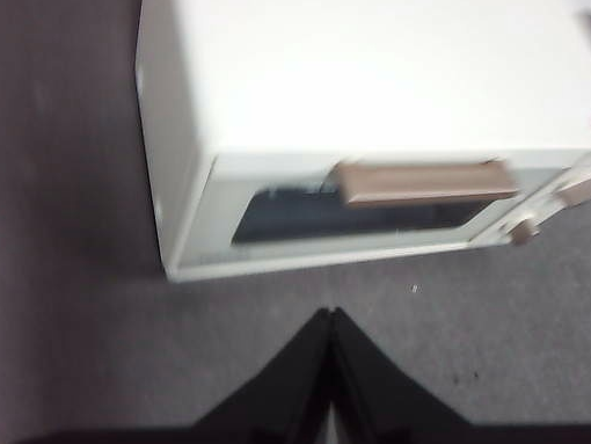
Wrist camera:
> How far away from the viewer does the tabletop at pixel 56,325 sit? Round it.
The depth is 0.40 m.
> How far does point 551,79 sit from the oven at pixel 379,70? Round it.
Straight line: 0.16 m.
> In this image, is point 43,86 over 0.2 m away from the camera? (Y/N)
Y.
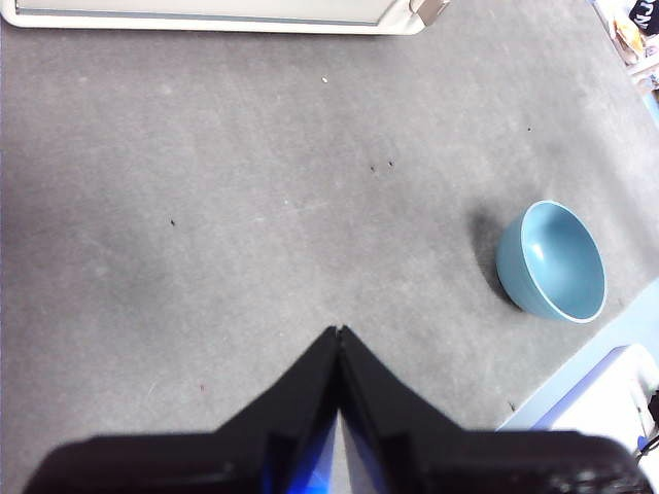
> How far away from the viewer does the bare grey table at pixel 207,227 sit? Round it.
The depth is 0.33 m.
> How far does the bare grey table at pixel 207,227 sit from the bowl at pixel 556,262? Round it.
Straight line: 0.37 m.
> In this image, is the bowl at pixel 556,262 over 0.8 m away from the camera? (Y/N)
N.
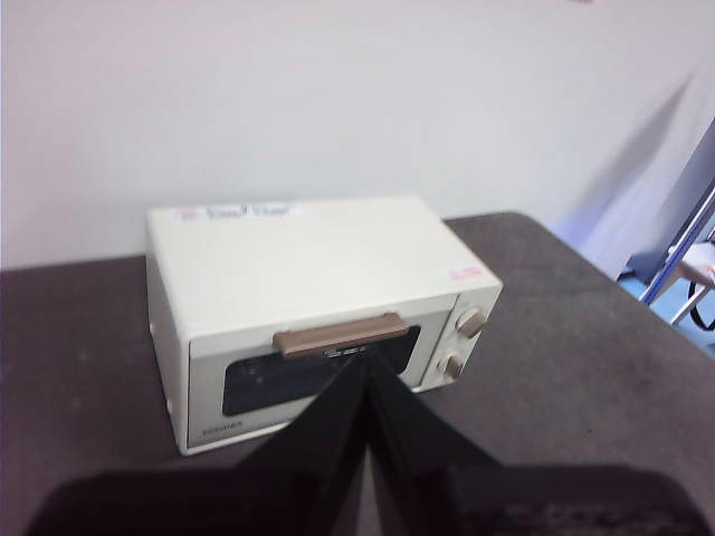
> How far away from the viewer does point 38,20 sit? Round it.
The depth is 0.55 m.
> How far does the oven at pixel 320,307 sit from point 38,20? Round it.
Straight line: 0.45 m.
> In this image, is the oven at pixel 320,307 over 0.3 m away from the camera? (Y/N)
Y.
